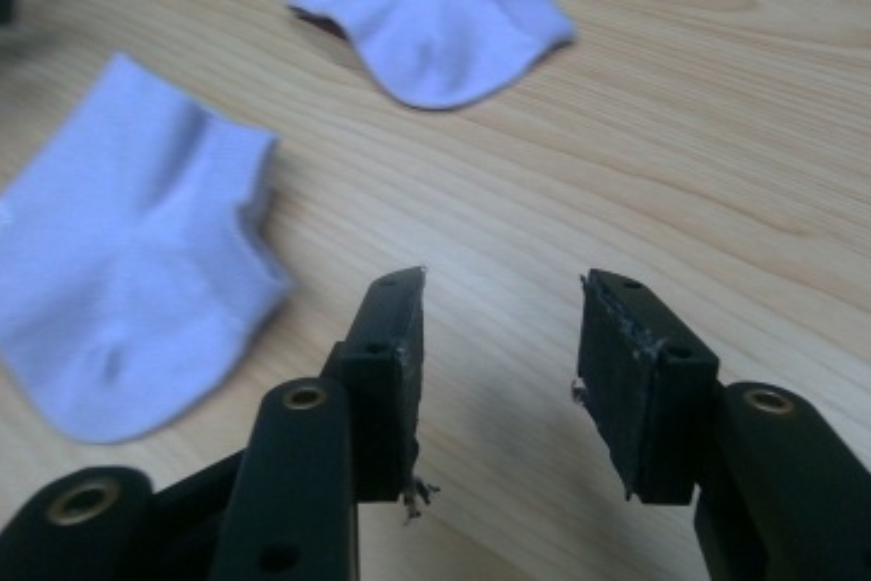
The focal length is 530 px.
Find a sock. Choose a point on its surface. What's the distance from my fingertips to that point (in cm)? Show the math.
Where the fingertips would meet: at (492, 330), depth ≈ 11.2 cm
Sock: at (122, 284), depth ≈ 15.5 cm
Forward = object depth − fingertip depth = 15.5 − 11.2 = 4.3 cm
Right of the fingertips ≈ -10.6 cm
Down from the fingertips ≈ -1.0 cm
Total distance = √(forward² + right² + down²) = √(4.3² + (-10.6)² + (-1.0)²) = 11.5 cm
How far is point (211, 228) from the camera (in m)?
0.16
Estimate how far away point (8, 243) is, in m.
0.16
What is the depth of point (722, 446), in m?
0.07
